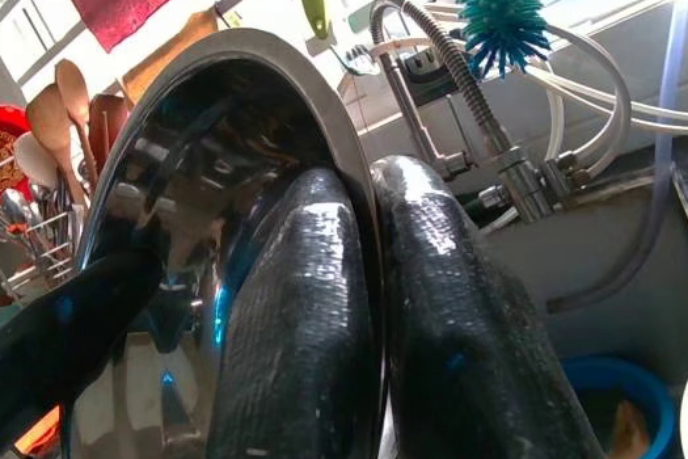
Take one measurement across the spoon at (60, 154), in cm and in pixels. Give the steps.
Actual span: about 16.6 cm
Opposite edges: (39, 94), (78, 203)
Span in pixels = sqrt((78 - 39)^2 + (203 - 94)^2) = 116 px
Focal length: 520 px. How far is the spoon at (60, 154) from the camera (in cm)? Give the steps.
Distance from the camera = focal length * actual span / span in pixels = 520 * 16.6 / 116 = 74.4 cm
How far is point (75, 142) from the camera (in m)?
0.736
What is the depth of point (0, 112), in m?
0.740
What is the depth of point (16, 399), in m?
0.143
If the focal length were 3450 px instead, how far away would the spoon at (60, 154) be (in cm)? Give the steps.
Distance from the camera = focal length * actual span / span in pixels = 3450 * 16.6 / 116 = 493.7 cm
